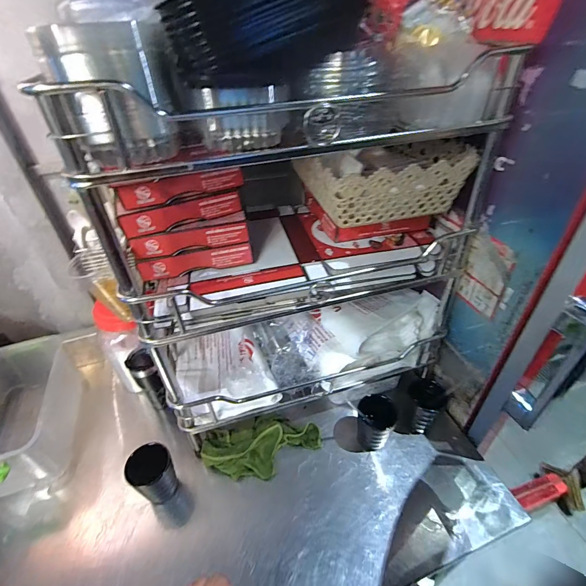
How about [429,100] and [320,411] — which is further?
[320,411]

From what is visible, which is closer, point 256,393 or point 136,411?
point 256,393

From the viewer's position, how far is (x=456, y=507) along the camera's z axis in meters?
0.65

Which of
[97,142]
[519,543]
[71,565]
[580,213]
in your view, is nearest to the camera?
[97,142]

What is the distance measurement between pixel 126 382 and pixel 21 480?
0.27 metres

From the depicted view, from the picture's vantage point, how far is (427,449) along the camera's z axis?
0.72m

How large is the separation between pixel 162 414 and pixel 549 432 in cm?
155.2

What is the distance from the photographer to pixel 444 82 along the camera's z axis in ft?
1.42

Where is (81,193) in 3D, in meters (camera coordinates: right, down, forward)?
(-0.235, -0.110, 0.377)

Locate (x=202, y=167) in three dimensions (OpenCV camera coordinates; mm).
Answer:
(-103, -144, 389)

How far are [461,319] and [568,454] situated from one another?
117.7 cm

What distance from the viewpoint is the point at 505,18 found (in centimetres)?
46.5

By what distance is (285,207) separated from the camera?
2.638 feet

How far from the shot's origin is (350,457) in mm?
739

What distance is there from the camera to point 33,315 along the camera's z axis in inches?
36.36

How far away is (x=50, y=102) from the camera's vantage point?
1.078 ft

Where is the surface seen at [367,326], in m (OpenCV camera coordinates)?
(0.153, 0.068, 0.695)

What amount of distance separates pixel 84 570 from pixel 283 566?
354mm

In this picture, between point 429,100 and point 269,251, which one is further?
point 269,251

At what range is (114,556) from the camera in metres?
0.61

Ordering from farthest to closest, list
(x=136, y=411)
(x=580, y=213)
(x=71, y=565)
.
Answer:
(x=136, y=411) > (x=71, y=565) > (x=580, y=213)

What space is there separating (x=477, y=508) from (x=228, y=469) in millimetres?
493

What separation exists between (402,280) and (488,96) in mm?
298
